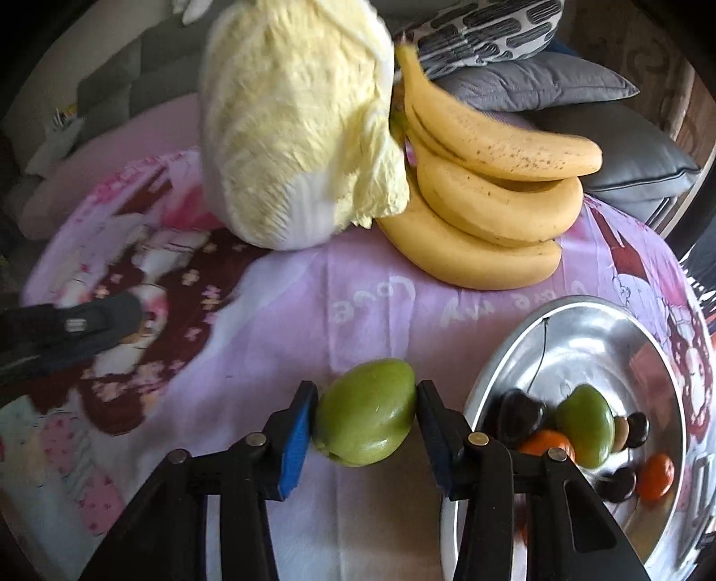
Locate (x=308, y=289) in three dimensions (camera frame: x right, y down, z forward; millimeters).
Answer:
(-35, -17, 175)

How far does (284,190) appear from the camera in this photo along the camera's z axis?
4.77 inches

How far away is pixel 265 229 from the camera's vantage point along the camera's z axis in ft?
0.505

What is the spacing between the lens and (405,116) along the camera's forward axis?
0.136 meters

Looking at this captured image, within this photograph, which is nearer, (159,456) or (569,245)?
(159,456)

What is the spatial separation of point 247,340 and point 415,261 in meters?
0.117

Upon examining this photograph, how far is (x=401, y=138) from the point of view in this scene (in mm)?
151

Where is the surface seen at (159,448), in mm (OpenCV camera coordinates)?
(-125, 82, 120)

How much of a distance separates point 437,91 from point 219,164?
0.124 m

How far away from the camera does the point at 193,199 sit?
8.95 inches

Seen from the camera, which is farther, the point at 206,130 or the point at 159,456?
the point at 159,456

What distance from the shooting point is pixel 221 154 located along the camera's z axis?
0.342 ft

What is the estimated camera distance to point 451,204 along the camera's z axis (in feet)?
0.471

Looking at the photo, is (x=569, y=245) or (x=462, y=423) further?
(x=569, y=245)

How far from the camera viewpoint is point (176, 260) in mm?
186

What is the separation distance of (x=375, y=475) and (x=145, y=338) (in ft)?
0.592

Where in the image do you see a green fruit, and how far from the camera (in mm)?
[366, 413], 99 mm

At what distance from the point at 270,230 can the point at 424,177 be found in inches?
3.84

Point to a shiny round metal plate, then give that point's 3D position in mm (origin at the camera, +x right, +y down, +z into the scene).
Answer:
(595,330), at (168, 11, 146)
